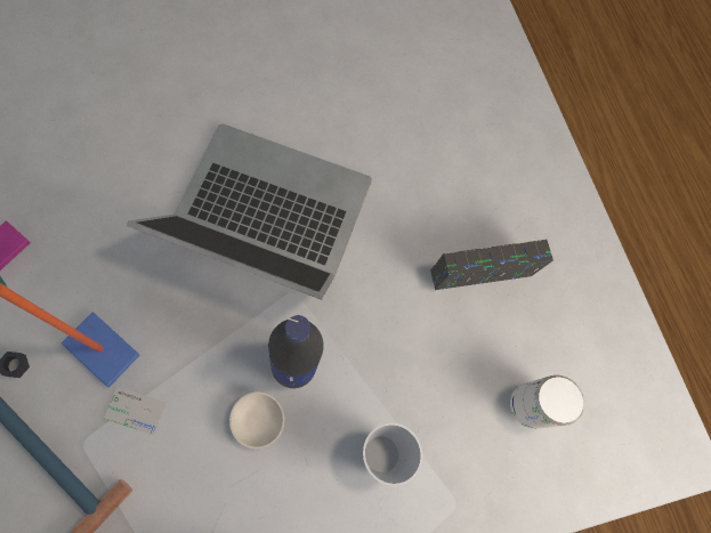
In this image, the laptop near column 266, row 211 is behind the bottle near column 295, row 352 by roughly 12 inches.
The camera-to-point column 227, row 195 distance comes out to 41 inches.
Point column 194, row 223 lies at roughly 39 inches from the camera.
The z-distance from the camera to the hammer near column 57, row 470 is 33 inches.
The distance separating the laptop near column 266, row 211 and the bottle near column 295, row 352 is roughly 15 inches.
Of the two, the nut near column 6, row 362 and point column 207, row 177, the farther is point column 207, row 177.
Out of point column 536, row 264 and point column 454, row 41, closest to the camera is point column 536, row 264.
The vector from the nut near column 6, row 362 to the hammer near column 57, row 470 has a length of 8 inches.
